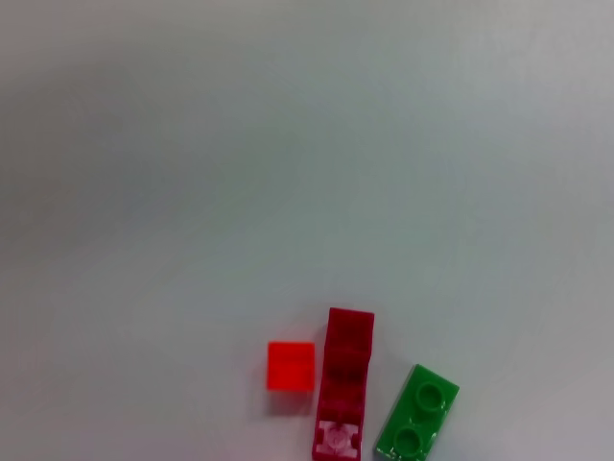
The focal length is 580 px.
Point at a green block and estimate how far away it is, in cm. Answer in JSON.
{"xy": [419, 423], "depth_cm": 19.0}
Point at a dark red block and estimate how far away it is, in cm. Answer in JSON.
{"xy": [345, 379], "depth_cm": 19.6}
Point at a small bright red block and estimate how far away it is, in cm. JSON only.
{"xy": [290, 365], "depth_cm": 19.5}
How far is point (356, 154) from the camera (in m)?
0.221
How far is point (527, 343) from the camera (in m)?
0.202
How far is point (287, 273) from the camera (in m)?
0.212
